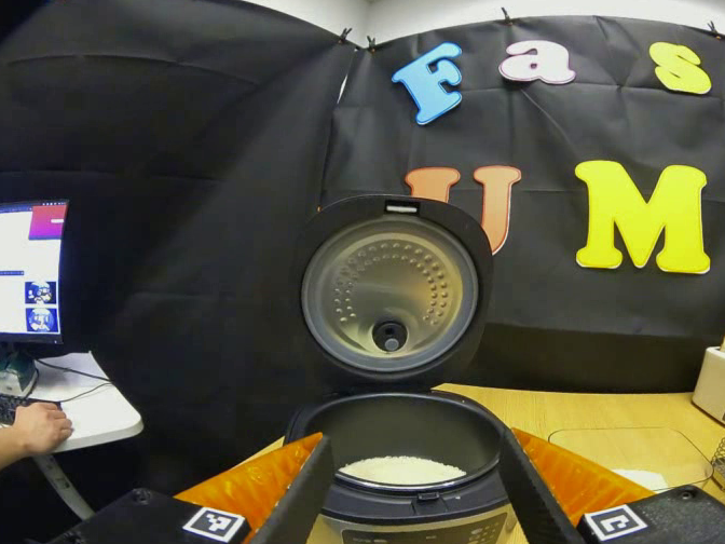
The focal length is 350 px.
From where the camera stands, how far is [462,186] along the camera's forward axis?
0.835m

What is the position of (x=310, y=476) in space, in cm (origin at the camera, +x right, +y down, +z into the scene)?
(-2.3, 8.4, 10.4)

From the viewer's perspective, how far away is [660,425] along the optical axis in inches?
15.36

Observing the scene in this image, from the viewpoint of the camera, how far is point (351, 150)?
1.007 meters

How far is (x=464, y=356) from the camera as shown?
0.374m

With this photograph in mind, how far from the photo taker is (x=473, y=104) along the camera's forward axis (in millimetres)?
827

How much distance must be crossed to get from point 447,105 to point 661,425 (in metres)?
1.060

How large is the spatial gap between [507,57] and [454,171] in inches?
18.10

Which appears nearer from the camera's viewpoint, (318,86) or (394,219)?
(394,219)

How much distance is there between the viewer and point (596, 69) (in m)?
0.594

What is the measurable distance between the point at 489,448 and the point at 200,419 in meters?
0.827

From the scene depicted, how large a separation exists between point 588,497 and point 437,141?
975mm

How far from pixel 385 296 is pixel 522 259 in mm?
496

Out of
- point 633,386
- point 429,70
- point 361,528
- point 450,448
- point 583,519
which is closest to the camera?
point 583,519

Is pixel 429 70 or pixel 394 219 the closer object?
pixel 394 219

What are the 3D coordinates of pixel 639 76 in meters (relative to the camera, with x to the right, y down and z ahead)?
(0.660, -0.605, 0.516)

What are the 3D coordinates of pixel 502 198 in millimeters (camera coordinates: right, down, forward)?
(335, -212, 769)

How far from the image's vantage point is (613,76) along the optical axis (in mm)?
565

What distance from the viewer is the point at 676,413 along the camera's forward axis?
1.350ft

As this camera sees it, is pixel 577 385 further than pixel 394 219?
Yes

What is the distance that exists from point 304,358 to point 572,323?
604mm

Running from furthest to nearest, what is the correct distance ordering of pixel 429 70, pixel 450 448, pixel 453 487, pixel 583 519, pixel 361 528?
pixel 429 70 > pixel 450 448 > pixel 453 487 > pixel 361 528 > pixel 583 519

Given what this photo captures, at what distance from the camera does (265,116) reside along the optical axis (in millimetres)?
895
